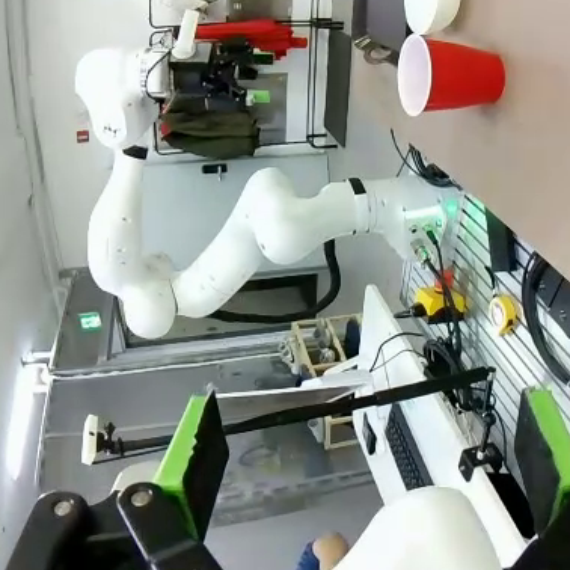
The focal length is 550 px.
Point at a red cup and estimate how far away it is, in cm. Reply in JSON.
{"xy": [442, 76], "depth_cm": 58.2}
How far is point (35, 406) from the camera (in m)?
3.227
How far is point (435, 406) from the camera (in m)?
1.167
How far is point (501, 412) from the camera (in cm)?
98.3
